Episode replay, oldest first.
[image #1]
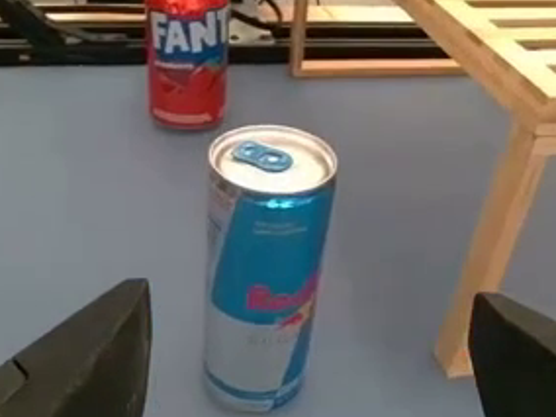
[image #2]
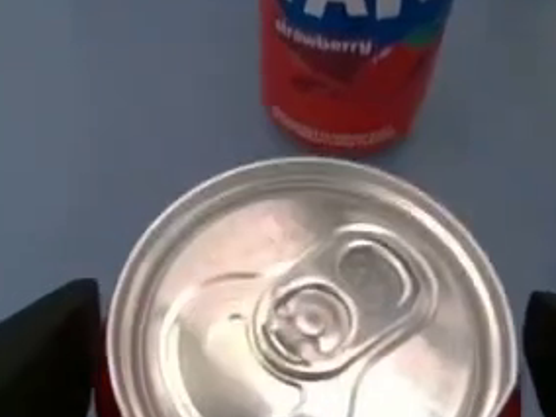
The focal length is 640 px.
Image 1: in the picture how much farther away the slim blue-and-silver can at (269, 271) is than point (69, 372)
Approximately 18.7 cm.
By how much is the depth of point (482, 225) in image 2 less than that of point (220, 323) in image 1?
5.1 cm.
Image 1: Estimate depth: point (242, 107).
Approximately 57.7 cm.
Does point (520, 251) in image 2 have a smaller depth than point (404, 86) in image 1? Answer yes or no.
Yes.
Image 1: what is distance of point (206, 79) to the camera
Approximately 50.2 cm.
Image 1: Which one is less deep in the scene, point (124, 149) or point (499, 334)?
Point (499, 334).
